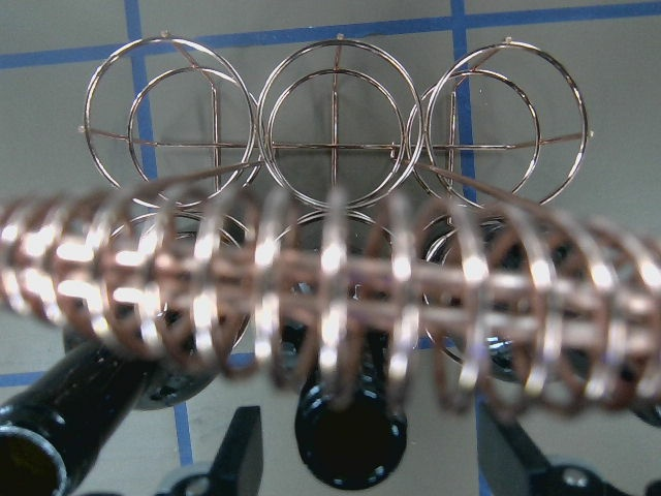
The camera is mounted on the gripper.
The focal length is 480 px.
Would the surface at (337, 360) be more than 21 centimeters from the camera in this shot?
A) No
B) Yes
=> A) No
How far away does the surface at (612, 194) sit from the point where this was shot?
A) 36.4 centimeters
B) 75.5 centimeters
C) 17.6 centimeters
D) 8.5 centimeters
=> A) 36.4 centimeters
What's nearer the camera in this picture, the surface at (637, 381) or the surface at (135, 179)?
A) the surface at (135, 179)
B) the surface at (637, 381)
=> B) the surface at (637, 381)
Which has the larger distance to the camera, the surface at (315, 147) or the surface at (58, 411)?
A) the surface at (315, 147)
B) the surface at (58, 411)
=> A) the surface at (315, 147)
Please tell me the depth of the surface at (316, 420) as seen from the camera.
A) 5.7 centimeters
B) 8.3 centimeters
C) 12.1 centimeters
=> C) 12.1 centimeters
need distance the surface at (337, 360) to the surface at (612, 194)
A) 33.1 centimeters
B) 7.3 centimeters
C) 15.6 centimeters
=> A) 33.1 centimeters
